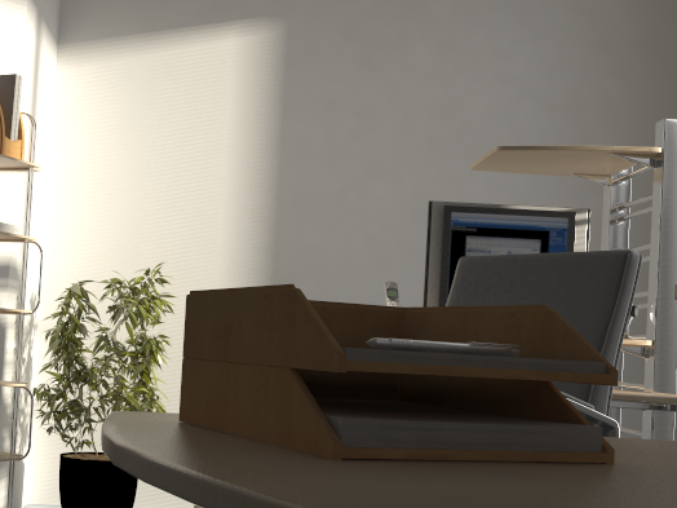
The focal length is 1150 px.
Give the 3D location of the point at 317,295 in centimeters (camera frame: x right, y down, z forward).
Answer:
(-10, 19, 530)

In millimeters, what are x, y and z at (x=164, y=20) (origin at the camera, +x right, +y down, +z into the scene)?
(-808, -1083, 5327)

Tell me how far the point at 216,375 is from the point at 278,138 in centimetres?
446

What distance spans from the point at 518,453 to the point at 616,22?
5.04 metres

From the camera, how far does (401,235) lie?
5359 millimetres

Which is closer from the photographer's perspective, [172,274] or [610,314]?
[610,314]

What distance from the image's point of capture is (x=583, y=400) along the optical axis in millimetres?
2314

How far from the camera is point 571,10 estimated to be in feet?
18.1

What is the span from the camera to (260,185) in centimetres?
531

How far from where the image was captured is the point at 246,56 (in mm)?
5350

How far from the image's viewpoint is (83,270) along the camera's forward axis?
520cm

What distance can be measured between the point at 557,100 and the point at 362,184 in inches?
39.4

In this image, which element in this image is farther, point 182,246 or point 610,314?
point 182,246

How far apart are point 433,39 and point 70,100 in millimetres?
1713

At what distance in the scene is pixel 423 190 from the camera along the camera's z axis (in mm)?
5384

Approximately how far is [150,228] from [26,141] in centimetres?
82

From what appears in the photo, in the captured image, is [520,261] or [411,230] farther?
[411,230]

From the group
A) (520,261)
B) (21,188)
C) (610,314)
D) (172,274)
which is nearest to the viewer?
(610,314)

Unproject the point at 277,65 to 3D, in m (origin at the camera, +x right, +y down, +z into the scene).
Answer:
(-0.29, -0.88, 5.36)

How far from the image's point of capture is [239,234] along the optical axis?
528cm

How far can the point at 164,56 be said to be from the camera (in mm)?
5315

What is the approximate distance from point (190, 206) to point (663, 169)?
2.39 metres

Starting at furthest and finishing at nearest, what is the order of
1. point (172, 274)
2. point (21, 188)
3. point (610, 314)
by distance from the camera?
point (172, 274)
point (21, 188)
point (610, 314)
